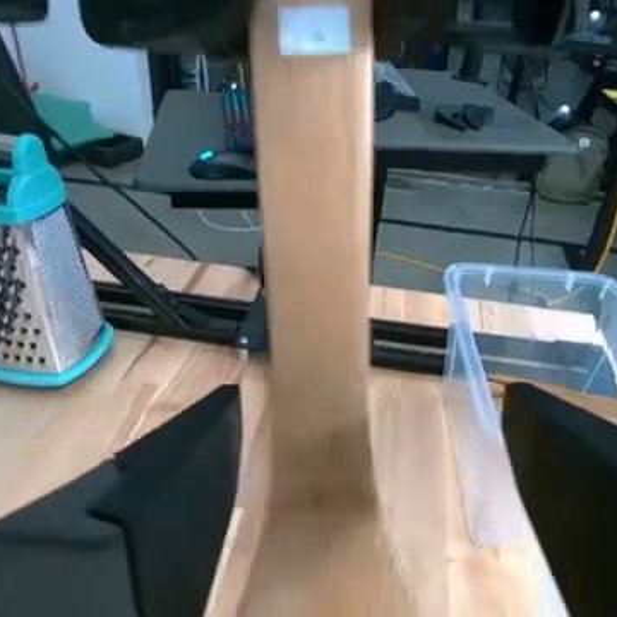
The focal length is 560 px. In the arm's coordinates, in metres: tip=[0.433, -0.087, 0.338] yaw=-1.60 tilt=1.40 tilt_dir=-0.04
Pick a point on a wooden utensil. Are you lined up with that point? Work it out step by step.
Wooden utensil: at (324, 573)
Spot straight below the gripper: (380, 426)
Error right in the picture ≈ -0.010 m
Error up in the picture ≈ -0.013 m
Picture right, in the arm's axes = (cos(yaw), sin(yaw)) = (cos(-1.60), sin(-1.60)) = (-0.029, -1.000)
Picture up, in the arm's axes = (-sin(yaw), cos(yaw)) = (1.000, -0.029)
Move = error right * picture right + error up * picture up = -0.010 * (-0.029, -1.000) + (-0.013) * (1.000, -0.029) = (-0.013, 0.010) m
Goal = tip + move = (0.433, -0.087) + (-0.013, 0.010) = (0.420, -0.077) m
Distance to move = sqrt((-0.013)^2 + 0.010^2) = 0.016 m
Lined up (within 0.02 m)? 0.016 < 0.02, so yes
